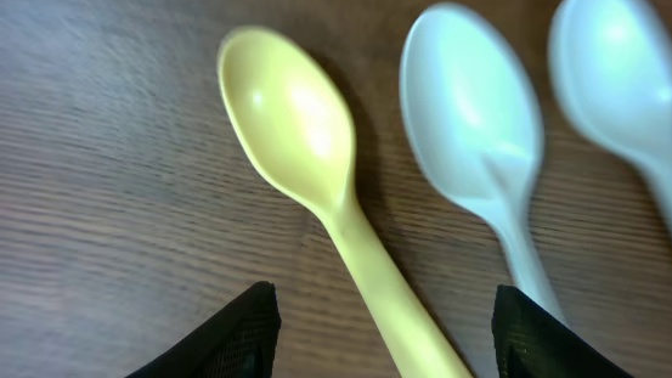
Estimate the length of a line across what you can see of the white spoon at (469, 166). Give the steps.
True span ≈ 3.7 cm
Edges: (426, 173), (541, 157)
Span in pixels = √((541 - 426)² + (173 - 157)²) = 116 px
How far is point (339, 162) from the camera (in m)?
0.118
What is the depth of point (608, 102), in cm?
11.7
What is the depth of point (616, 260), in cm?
13.1
